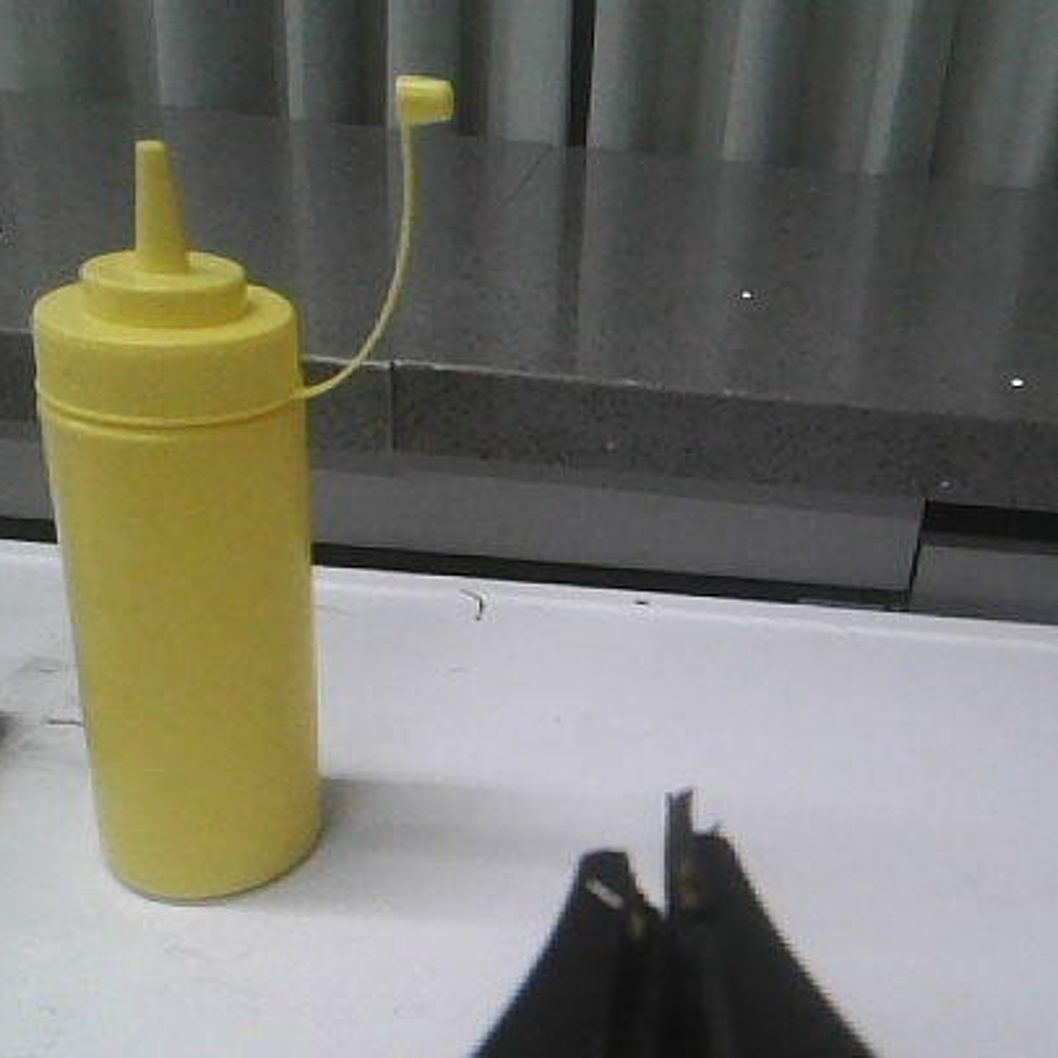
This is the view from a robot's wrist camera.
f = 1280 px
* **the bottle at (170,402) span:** 19.9 centimeters
